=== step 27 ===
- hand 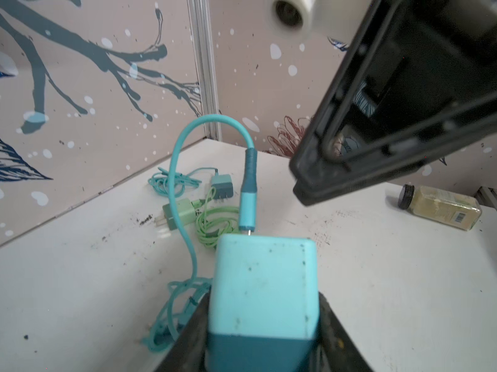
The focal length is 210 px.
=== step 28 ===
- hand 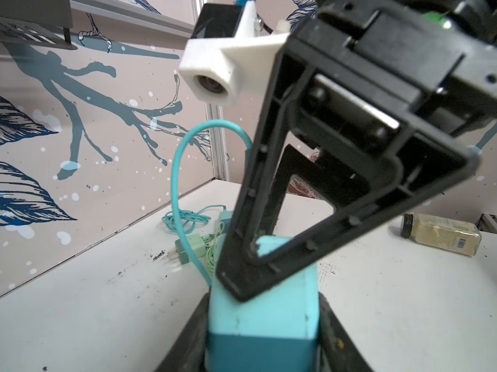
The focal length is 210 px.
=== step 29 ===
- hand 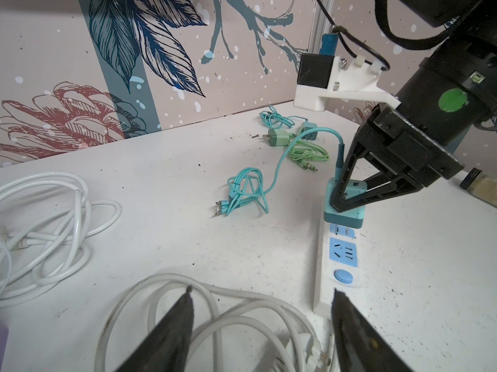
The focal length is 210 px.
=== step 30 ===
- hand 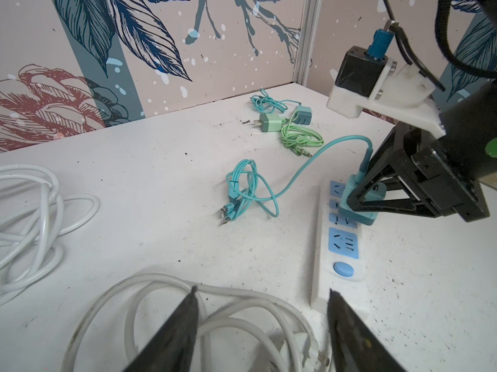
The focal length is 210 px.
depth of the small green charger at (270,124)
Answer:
Maybe 0.47m.
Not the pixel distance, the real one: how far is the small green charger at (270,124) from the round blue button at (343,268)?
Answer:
~0.33m
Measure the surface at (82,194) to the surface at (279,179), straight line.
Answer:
My estimate is 0.30m.
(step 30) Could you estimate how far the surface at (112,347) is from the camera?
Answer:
Maybe 0.20m.
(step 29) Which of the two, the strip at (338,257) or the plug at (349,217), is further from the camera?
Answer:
Farther: the strip
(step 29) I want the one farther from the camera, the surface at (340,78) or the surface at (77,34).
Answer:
The surface at (77,34), it's more distant.
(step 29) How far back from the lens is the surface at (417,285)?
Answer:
It's roughly 0.26m from the lens.
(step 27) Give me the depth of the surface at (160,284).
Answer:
The surface at (160,284) sits about 0.28m away.
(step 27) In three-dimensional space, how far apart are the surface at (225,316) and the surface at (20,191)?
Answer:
Approximately 0.49m.
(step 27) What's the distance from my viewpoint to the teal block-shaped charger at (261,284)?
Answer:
About 0.08m.
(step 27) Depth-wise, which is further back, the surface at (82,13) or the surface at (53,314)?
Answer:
The surface at (82,13), by depth.
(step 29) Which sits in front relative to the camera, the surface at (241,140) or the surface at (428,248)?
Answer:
The surface at (428,248) is closer.
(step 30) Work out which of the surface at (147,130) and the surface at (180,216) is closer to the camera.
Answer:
The surface at (180,216) is in front.
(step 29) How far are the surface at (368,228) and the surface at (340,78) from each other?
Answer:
Best guess: 0.24m.
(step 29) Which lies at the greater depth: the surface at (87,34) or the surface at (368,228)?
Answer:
Farther: the surface at (87,34)
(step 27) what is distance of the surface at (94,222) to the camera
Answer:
About 0.38m.
